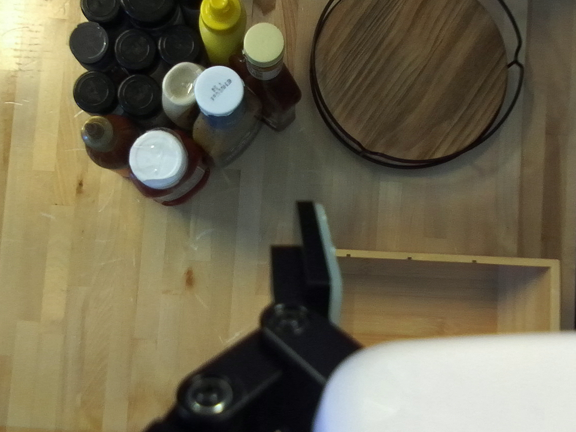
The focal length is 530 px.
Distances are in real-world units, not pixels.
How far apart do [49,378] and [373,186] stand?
1.481 ft

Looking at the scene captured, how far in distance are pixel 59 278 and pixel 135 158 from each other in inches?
9.09

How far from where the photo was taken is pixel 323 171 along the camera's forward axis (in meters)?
0.647

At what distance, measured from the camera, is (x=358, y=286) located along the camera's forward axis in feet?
2.081

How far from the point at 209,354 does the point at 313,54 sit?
0.378 metres

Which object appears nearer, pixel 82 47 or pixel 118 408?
pixel 82 47

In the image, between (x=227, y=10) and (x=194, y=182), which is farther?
(x=194, y=182)

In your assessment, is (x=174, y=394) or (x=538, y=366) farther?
(x=174, y=394)

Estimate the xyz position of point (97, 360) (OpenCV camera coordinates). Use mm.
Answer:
(-227, 173, 621)

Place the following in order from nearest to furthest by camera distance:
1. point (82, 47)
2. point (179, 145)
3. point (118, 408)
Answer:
point (179, 145)
point (82, 47)
point (118, 408)

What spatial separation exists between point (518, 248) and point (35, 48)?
638 mm

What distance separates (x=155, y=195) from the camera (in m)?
0.536

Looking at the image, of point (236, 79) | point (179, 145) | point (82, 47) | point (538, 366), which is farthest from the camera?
point (82, 47)

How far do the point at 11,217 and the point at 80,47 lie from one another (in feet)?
0.766

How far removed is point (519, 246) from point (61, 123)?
0.574 metres

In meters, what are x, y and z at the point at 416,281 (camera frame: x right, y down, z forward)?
(0.151, 0.077, 0.639)

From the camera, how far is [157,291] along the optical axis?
629 mm

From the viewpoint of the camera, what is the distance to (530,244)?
2.149ft

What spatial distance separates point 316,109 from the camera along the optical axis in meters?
0.651

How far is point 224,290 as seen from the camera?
2.078 ft

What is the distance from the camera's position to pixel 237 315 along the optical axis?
0.633m

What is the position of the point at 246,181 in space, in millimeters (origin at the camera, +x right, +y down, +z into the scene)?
(-51, -42, 642)

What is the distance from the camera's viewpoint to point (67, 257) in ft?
2.051
